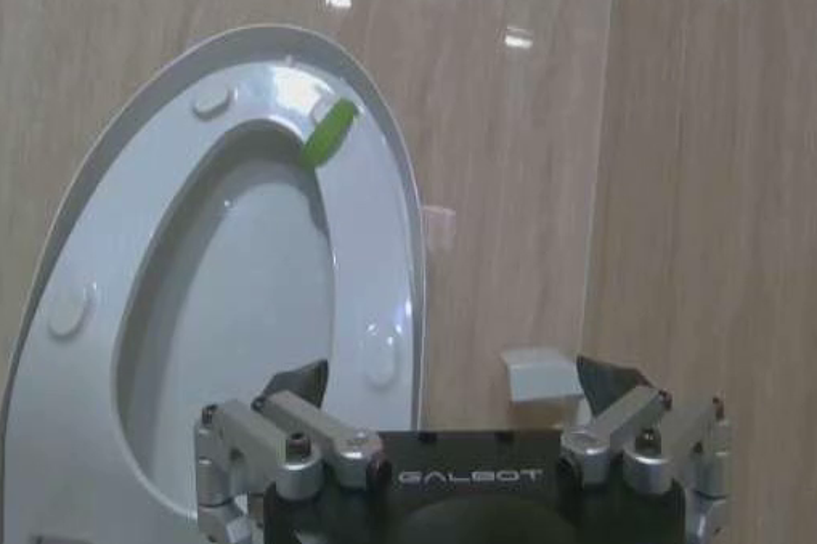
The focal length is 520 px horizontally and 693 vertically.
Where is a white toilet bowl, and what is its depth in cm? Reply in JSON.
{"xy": [214, 263], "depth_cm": 57.4}
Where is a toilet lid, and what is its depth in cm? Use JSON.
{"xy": [275, 47], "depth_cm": 62.5}
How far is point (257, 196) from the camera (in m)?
0.59
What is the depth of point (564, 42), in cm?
86.8
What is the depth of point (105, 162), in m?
0.56
